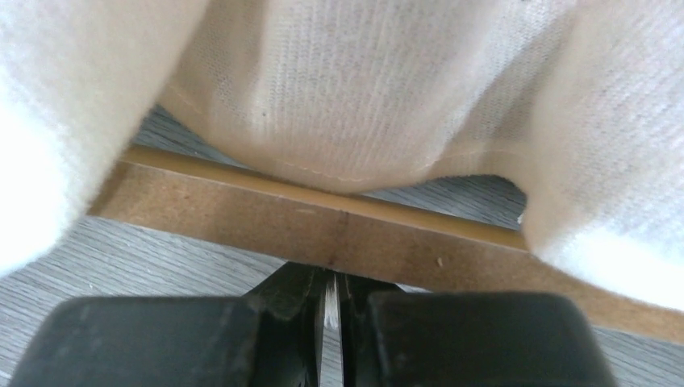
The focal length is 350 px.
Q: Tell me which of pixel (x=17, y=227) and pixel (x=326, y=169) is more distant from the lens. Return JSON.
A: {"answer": "pixel (x=326, y=169)"}
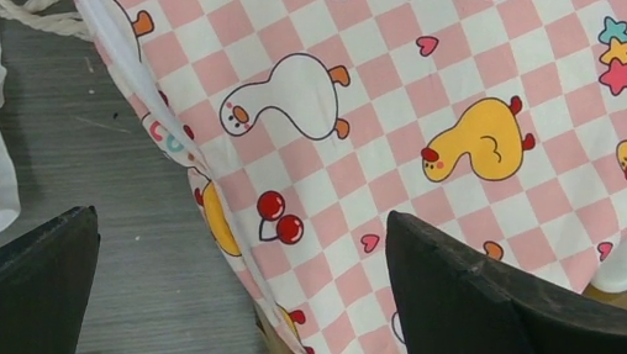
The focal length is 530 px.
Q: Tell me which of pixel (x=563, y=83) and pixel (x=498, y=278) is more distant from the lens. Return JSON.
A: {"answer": "pixel (x=563, y=83)"}
